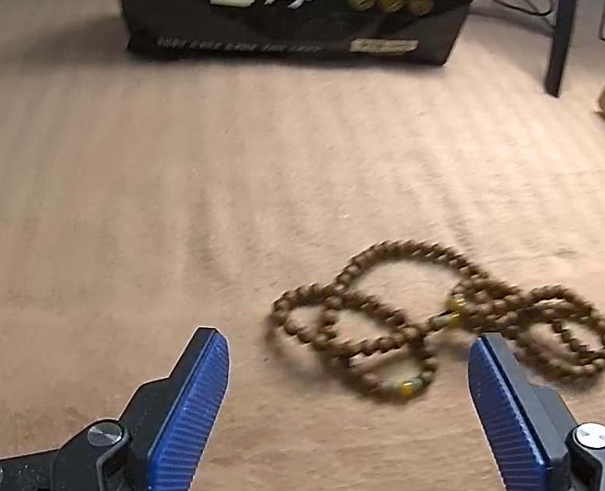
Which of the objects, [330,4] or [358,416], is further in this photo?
[330,4]

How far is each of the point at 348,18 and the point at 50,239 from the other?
0.228 meters

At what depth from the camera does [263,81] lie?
296mm

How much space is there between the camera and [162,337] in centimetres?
19.1

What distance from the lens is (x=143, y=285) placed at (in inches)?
8.02

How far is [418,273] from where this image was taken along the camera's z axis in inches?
8.75

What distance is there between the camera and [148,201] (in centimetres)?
23.1

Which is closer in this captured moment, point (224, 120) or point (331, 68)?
point (224, 120)

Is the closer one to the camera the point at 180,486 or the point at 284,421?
the point at 180,486

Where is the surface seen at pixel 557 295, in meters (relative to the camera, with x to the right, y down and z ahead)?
(0.112, 0.023, 0.193)

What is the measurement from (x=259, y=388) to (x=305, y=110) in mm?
170

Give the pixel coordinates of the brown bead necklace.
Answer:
(440, 321)

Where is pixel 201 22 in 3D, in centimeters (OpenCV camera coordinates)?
(-6.8, -14.3, 28.6)

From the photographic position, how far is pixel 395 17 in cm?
29.7

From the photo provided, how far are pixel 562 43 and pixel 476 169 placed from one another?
16.9cm

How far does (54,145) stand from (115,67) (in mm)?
78

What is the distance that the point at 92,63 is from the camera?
11.55 inches

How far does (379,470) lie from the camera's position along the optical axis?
0.168 meters

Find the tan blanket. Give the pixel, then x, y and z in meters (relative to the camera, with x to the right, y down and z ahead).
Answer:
[28, 209], at (-0.140, -0.017, 0.219)
